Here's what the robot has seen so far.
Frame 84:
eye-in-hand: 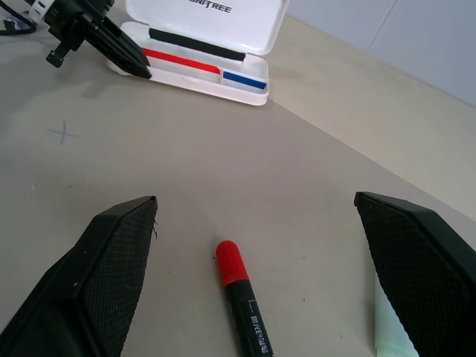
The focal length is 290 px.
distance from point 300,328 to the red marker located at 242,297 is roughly 1.9 in
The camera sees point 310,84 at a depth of 18.5 in.
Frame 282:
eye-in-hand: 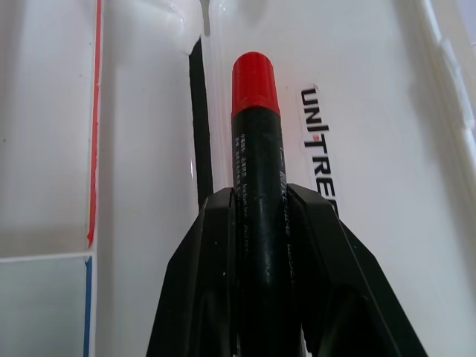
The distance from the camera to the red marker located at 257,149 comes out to 3.9 in.
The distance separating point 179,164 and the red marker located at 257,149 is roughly 2.2 in.
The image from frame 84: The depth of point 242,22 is 14.2 in.
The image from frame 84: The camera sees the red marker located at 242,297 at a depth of 7.2 in.
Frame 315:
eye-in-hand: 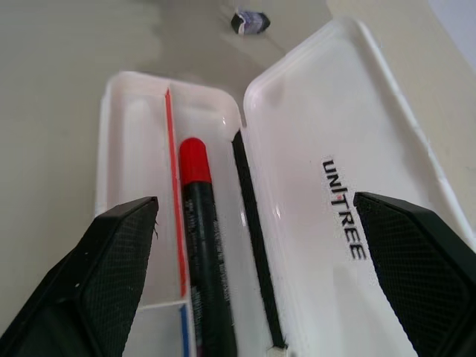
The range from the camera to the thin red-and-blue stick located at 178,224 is 6.2 in.
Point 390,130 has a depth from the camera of 5.4 in.
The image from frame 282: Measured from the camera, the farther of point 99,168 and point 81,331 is point 99,168.
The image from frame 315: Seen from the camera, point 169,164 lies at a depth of 7.1 in.
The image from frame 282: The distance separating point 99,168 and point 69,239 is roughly 1.2 in.
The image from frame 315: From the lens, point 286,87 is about 7.3 in away.
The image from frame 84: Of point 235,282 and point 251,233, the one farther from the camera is point 251,233.
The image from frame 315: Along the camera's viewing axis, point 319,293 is 5.9 in out.
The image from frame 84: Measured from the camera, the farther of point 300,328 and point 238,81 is point 238,81.
